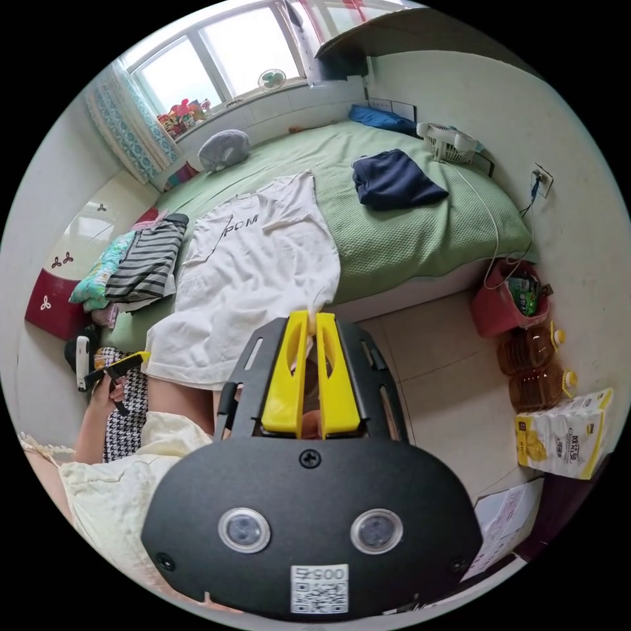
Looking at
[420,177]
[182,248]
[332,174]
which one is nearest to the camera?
[420,177]

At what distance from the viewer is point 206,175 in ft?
3.858

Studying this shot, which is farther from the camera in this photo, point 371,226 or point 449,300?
point 449,300

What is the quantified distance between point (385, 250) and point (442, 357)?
25.23 inches

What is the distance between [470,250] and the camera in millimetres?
403

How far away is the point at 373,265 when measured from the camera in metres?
0.451

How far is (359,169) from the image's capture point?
482mm

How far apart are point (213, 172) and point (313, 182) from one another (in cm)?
130.5

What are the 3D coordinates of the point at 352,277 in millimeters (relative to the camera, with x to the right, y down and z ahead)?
(89, -109, 462)

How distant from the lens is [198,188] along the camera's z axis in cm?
104.6

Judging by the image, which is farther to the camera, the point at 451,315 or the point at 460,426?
the point at 451,315

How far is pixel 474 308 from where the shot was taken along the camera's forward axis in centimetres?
74.2

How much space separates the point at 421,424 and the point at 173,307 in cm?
113.3

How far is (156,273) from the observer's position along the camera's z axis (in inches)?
20.08

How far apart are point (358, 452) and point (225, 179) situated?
59.14 inches

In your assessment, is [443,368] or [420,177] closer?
[420,177]

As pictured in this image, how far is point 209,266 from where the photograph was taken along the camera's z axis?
1.749 ft

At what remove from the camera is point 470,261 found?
442 millimetres

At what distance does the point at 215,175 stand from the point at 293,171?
94.1 centimetres

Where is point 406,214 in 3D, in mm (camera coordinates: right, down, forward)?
(252, -298, 440)

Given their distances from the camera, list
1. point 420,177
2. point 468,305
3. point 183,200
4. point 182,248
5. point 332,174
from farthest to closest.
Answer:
point 183,200, point 468,305, point 182,248, point 332,174, point 420,177

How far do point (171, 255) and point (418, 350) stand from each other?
1156mm

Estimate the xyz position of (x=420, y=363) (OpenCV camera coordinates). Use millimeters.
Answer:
(484, 207, 771)
